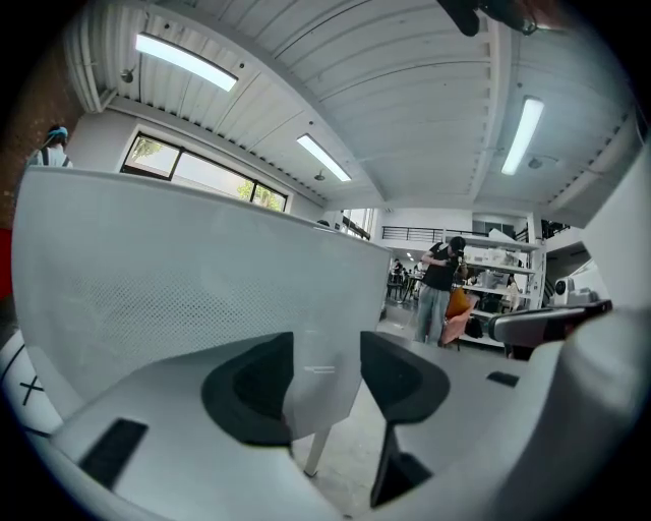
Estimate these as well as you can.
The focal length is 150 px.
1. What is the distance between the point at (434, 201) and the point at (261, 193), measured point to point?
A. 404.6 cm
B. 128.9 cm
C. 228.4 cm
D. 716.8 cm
A. 404.6 cm
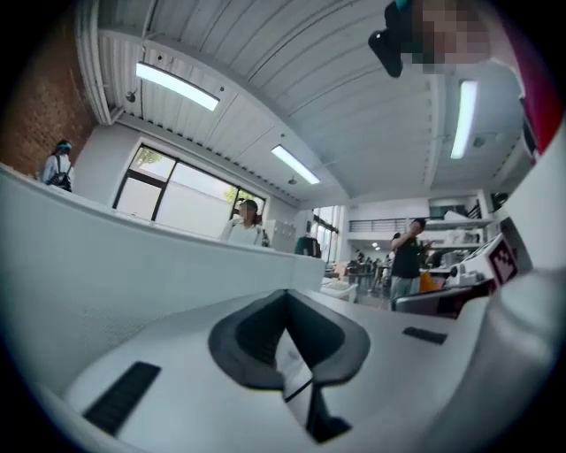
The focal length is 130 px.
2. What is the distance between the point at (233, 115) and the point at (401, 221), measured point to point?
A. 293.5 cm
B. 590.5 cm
B. 590.5 cm
